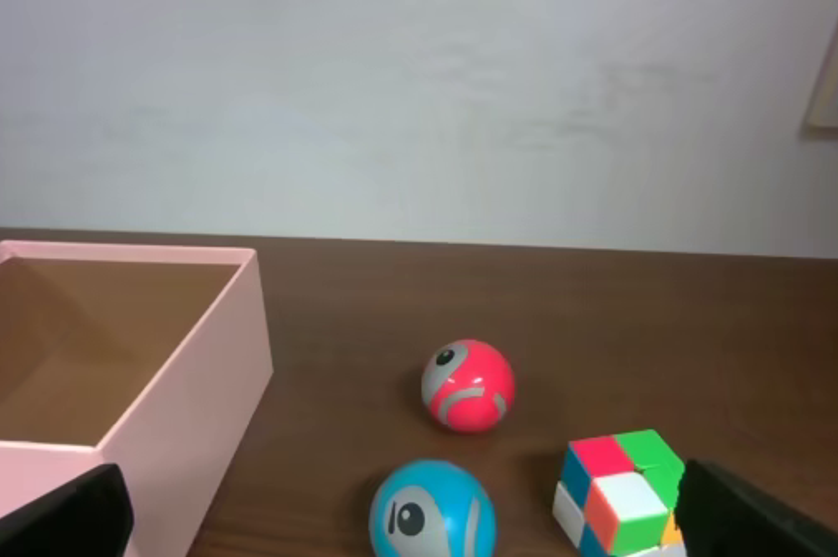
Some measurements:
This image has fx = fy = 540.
Along the gripper's pointing direction, would the colour cube at [621, 473] lie beyond a 17 centimetres advance?
Answer:
Nope
What is the forward (approach-axis) distance from the jaw tips to the blue ball in centimeters? Digits only.
Answer:
9.7
Check whether the blue ball lies right of the TCP.
Answer:
Yep
Should the arm shift up or down, in the image from its camera, to be aimed at the blue ball?
Answer:
down
